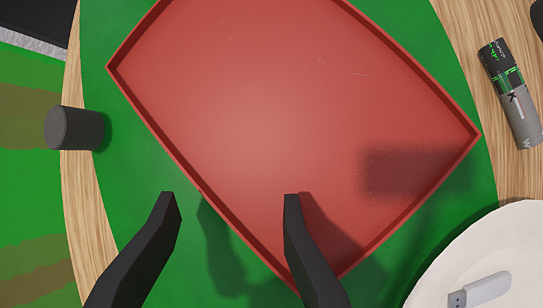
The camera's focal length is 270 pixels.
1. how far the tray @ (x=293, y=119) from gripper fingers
63 mm.
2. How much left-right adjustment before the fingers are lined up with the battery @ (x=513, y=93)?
170 mm to the right.
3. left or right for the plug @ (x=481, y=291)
Right.
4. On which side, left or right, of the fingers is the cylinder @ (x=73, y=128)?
Left.
